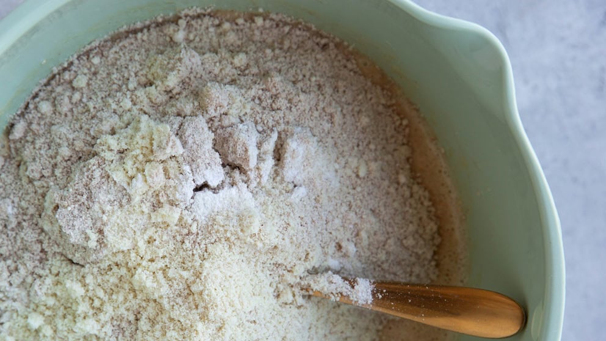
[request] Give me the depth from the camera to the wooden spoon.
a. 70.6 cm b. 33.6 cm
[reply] b
